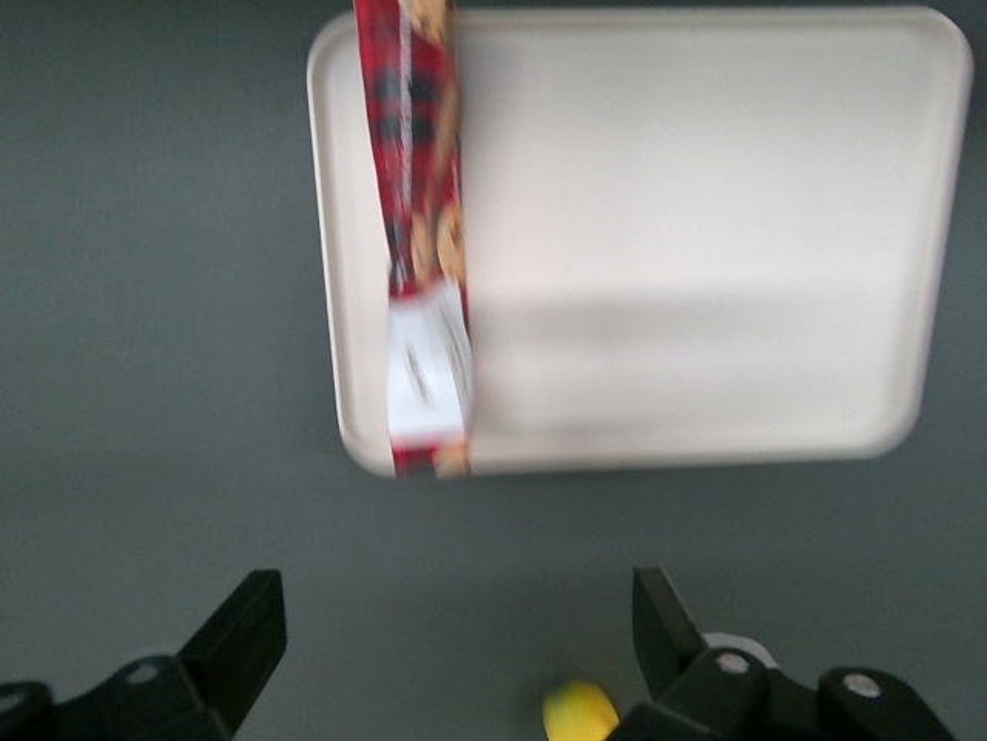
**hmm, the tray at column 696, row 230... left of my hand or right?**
right

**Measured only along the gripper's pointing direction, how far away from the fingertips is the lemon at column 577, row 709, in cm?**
22.5

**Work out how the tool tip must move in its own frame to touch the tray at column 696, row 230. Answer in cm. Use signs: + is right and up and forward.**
13.1, 10.7, 21.1

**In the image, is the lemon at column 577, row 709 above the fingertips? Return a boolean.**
false

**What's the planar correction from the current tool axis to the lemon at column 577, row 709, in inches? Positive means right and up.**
2.8, -8.8

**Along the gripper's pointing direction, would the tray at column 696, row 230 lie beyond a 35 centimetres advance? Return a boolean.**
false

